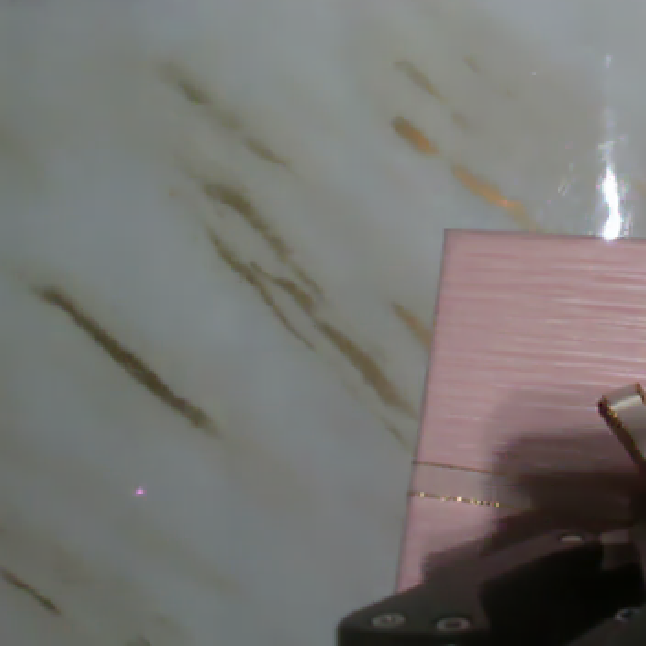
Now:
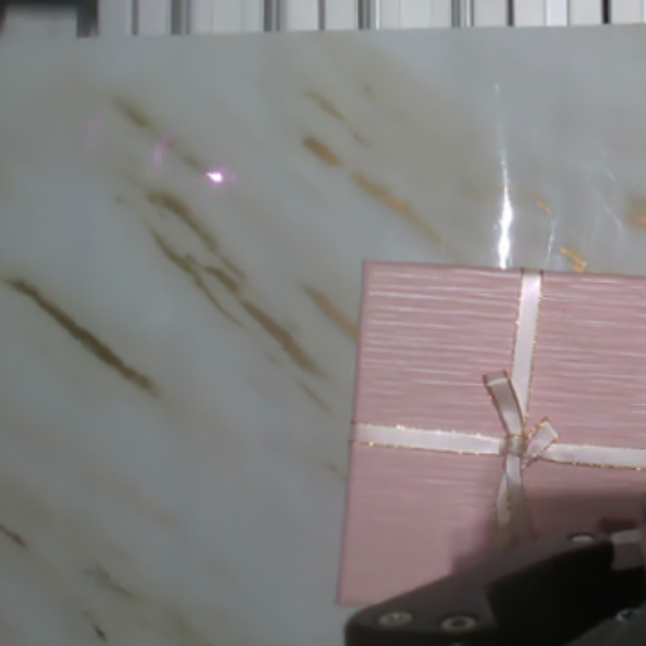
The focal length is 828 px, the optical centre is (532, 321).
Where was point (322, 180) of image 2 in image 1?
[414, 171]
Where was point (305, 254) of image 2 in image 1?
[392, 262]
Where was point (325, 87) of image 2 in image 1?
[420, 54]
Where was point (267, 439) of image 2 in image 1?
[342, 491]
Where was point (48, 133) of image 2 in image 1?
[87, 111]
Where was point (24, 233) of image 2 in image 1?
[57, 233]
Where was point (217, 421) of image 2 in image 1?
[283, 466]
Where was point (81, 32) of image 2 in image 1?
out of view
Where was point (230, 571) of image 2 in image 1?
out of view
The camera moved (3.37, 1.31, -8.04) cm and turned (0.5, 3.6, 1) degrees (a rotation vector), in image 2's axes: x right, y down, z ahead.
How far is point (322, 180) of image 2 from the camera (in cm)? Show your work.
Match in image 1: (414, 171)
Lens distortion: small
Without the rotation = (414, 171) rotated by (-0.5, -3.6, -1) degrees = (358, 179)
Disparity in x = 358 - 322 = 36 px
Pixels from centre = 358 - 532 = -174 px
Depth = (focal length * move right - pixels from centre * move ahead) / disparity = (828 * 3.37 - (-174) * (-8.04)) / 36 = (2790.36 - 1398.96) / 36 = 1391.4 / 36 = 38.7 cm
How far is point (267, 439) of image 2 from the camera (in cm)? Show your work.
Match in image 1: (342, 491)
Lens distortion: small
Without the rotation = (342, 491) rotated by (-0.5, -3.6, -1) degrees = (289, 505)
Disparity in y = 505 - 439 = 66 px
Pixels from centre = 505 - 321 = 184 px
Depth = (focal length * move down - pixels from centre * move ahead) / disparity = (828 * 1.31 - 184 * (-8.04)) / 66 = (1084.68 - (-1479.36)) / 66 = 2564.04 / 66 = 38.8 cm
